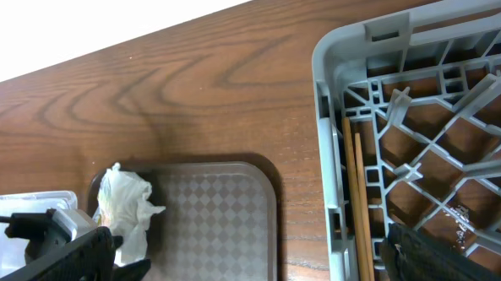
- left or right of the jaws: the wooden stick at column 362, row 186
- Easy: right.
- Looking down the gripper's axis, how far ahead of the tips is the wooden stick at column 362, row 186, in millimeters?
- 150 millimeters in the pointing direction.
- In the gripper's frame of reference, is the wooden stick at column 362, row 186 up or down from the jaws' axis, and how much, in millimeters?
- Move 69 millimeters down.
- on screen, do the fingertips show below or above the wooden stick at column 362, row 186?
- The fingertips appear below the wooden stick at column 362, row 186 in the 2D image.
